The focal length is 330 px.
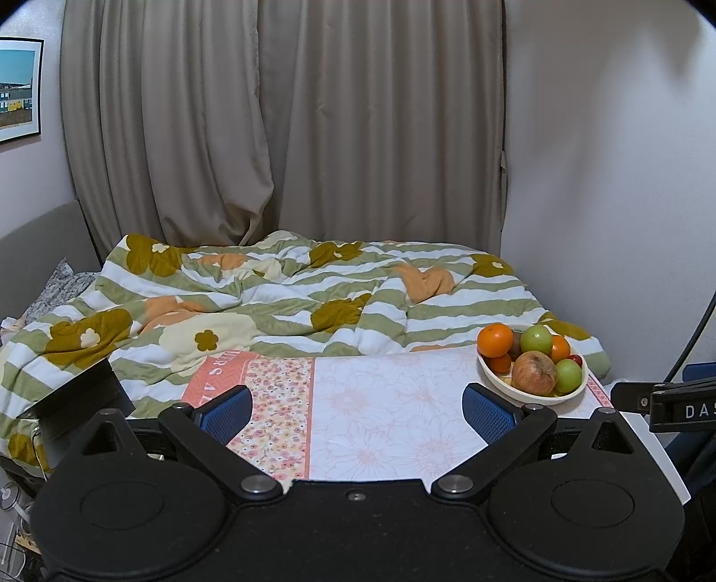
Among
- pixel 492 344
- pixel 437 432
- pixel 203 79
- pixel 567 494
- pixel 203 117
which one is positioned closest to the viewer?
pixel 567 494

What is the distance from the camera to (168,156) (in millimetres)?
1183

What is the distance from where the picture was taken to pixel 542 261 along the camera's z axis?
120.9cm

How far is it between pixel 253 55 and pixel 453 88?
900mm

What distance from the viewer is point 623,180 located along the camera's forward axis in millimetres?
710

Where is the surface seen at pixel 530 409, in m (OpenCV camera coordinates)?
(0.056, 0.031, 0.095)

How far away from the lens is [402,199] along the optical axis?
153.7 cm

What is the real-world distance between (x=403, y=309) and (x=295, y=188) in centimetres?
82.3

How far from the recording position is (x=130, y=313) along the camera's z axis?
89.2 centimetres

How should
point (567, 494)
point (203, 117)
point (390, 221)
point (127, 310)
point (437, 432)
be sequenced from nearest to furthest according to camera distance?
point (567, 494)
point (437, 432)
point (127, 310)
point (203, 117)
point (390, 221)

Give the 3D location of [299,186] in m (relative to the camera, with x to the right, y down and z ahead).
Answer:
(-0.268, -0.573, 1.434)

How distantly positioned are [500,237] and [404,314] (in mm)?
870

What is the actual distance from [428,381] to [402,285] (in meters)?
0.587

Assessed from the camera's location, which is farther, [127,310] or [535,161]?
[535,161]

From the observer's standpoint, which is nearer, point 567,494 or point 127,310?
point 567,494

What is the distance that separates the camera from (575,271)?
3.331 feet

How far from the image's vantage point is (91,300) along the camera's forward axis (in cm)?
88.9

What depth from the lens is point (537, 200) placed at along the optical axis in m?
1.183

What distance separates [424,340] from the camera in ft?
2.927

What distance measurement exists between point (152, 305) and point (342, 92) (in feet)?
3.728

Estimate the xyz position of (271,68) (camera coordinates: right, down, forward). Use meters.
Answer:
(-0.375, -1.056, 1.130)

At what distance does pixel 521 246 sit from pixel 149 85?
1815 mm

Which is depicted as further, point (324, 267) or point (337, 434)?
point (324, 267)
